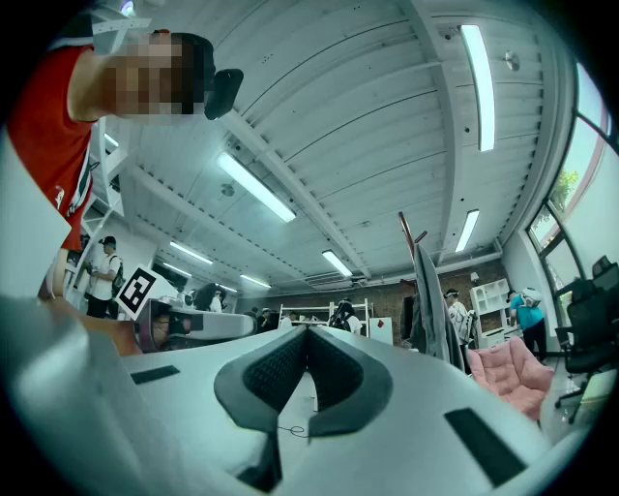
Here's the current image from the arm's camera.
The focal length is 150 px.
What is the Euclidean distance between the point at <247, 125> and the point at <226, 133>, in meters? 0.369 m.
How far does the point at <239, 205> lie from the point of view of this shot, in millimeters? 2609 mm.
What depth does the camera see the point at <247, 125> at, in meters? 1.385 m.
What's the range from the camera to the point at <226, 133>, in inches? 59.0 in.
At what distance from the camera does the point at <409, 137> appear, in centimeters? 135.1 cm.
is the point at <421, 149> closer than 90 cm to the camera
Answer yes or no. No.
